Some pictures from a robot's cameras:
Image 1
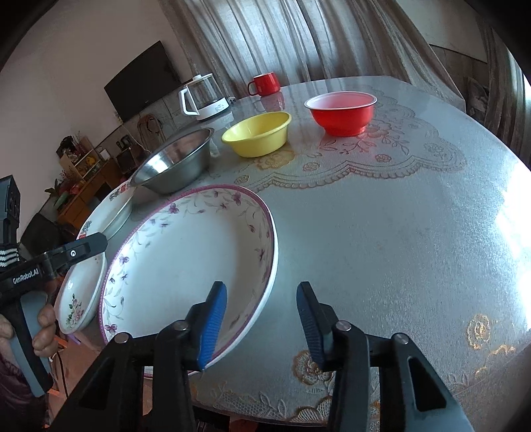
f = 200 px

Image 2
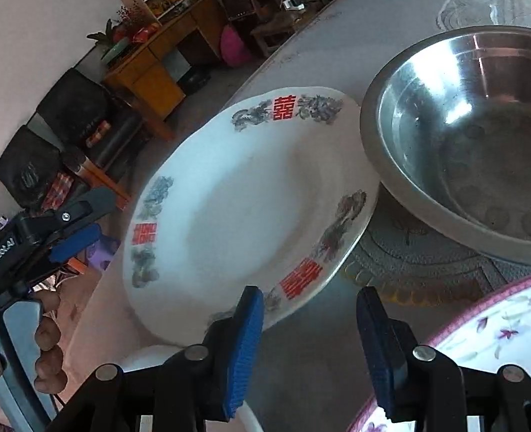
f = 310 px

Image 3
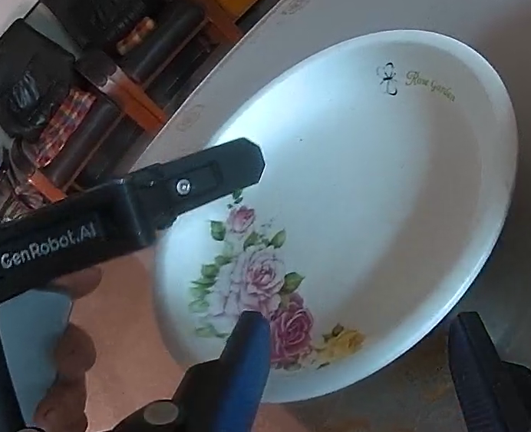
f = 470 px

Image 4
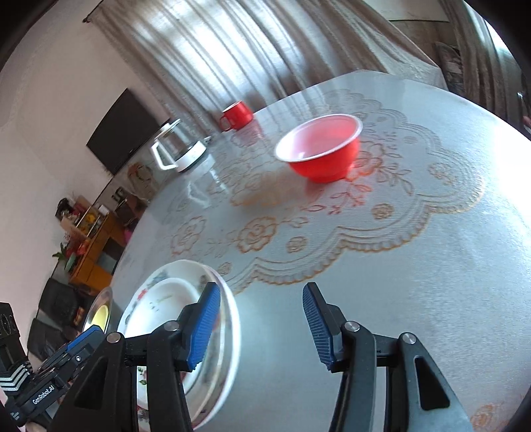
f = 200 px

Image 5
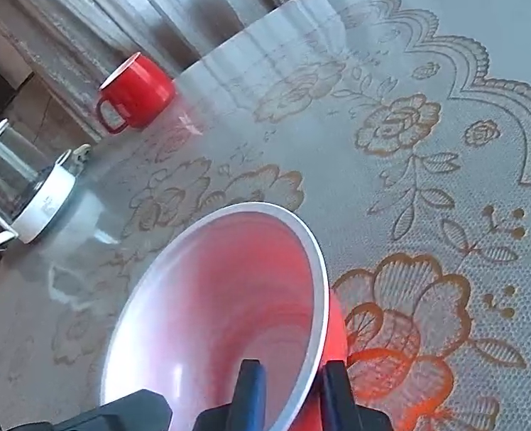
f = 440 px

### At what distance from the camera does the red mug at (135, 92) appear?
57.3 centimeters

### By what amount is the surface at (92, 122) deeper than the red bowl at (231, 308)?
163.5 centimeters

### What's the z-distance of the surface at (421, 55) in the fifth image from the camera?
29.1 centimeters

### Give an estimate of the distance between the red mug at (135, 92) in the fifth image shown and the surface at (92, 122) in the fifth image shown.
140.7 centimeters

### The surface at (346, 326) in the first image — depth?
7.2 centimeters

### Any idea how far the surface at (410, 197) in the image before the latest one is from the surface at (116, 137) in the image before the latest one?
252.4 centimeters

